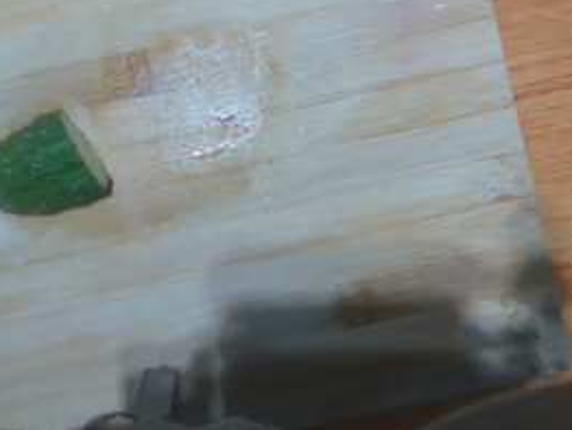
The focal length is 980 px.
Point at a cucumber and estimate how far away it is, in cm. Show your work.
Position in the image: (40, 175)
Edges: (10, 136), (58, 212)
Span in pixels = √((58 - 10)² + (212 - 136)²) = 90 px
True span ≈ 3.5 cm
Depth = focal length × true span / span in pixels = 980 × 3.5 / 90 = 38.1 cm
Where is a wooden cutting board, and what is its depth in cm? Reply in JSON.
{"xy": [225, 1], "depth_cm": 40.7}
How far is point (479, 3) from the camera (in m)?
0.407
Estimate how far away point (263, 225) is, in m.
0.409
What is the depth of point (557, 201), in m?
0.420
